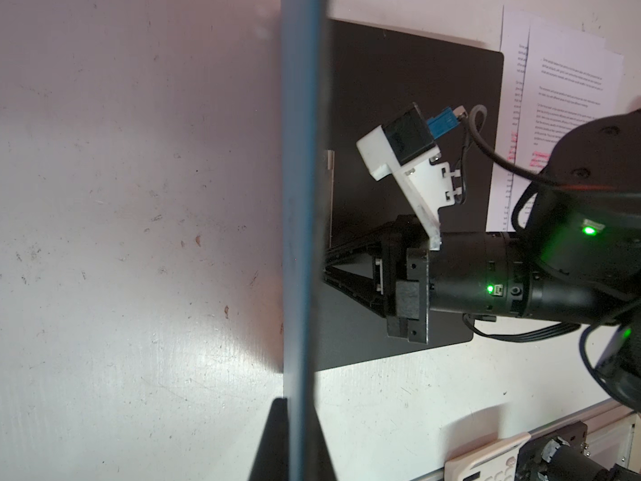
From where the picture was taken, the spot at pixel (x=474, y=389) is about 43.4 centimetres away.
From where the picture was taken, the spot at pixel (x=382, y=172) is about 23.0 centimetres away.
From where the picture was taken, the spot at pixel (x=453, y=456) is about 42.9 centimetres away.
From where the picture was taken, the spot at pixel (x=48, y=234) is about 18.7 centimetres away.
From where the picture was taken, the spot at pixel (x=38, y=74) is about 17.7 centimetres away.
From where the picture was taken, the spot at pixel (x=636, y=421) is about 69.0 centimetres away.
